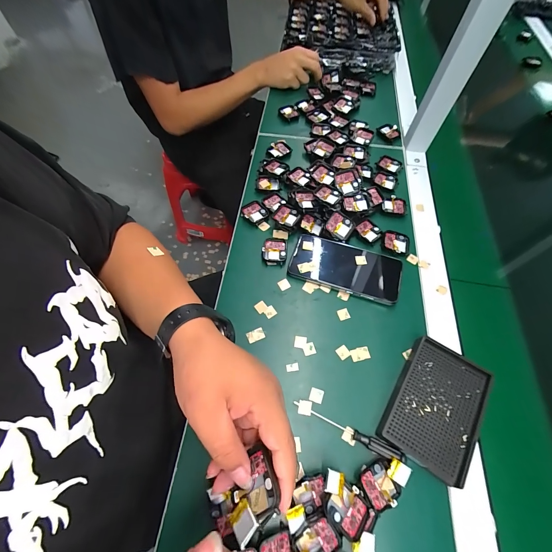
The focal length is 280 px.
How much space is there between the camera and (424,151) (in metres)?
0.555

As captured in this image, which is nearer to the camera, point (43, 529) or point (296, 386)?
point (43, 529)

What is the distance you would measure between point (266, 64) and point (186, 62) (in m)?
0.179

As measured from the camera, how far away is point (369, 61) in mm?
677

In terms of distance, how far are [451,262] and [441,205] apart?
0.397 ft

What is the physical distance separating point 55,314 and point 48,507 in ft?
0.457

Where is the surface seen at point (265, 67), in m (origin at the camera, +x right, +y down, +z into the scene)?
(-0.024, -0.481, 0.645)

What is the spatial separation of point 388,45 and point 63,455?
3.056 ft

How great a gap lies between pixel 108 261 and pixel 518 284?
104.3 cm

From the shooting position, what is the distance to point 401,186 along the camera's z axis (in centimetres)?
51.2

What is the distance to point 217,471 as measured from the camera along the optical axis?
0.230 m

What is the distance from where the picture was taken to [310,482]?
0.290m

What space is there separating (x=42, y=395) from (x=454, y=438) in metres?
0.396

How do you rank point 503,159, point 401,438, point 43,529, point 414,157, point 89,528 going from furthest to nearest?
1. point 503,159
2. point 414,157
3. point 401,438
4. point 89,528
5. point 43,529

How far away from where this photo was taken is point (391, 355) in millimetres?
373

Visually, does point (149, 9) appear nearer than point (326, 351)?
No

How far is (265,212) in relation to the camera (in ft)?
1.550

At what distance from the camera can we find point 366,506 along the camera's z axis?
28.6cm

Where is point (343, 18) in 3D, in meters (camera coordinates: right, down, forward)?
(0.174, -0.666, 0.725)

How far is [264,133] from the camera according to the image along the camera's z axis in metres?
0.583

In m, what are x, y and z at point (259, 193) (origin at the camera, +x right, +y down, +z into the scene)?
(-0.029, -0.147, 0.498)

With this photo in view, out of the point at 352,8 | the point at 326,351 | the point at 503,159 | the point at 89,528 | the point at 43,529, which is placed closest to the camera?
the point at 43,529

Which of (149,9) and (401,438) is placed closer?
(401,438)
